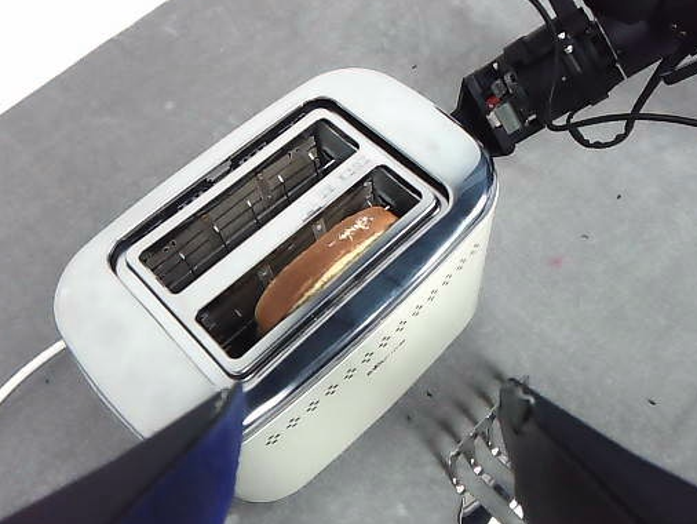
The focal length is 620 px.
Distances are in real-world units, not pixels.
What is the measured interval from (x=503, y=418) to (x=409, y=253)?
214mm

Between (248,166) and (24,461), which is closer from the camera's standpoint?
(248,166)

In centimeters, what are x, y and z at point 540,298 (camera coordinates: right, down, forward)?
(16.0, 3.0, 51.3)

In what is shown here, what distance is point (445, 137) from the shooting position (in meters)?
0.376

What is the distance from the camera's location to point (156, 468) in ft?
0.305

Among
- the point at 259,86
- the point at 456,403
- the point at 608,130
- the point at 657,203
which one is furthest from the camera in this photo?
the point at 259,86

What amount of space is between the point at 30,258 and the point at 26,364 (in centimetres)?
10.4

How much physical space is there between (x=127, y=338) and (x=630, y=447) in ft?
1.164

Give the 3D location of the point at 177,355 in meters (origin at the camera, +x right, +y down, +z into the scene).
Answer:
(-0.088, 0.048, 0.325)

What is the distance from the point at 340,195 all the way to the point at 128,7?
477 mm

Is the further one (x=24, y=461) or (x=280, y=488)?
(x=24, y=461)

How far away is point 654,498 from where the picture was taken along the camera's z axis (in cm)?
8.1

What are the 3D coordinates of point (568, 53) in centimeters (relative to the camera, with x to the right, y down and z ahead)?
(15.8, -15.1, 45.0)

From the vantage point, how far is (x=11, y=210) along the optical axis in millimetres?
615

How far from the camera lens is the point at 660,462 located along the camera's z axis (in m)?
0.441

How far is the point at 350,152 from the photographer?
39.1cm

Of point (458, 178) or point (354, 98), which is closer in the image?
point (458, 178)

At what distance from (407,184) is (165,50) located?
0.441 metres

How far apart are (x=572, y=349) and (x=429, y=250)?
214mm

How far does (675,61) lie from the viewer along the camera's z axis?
0.439 m

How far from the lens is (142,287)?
347 millimetres

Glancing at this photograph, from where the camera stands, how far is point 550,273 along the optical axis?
20.60 inches

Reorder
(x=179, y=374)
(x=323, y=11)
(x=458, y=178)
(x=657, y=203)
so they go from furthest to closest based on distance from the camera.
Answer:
1. (x=323, y=11)
2. (x=657, y=203)
3. (x=458, y=178)
4. (x=179, y=374)
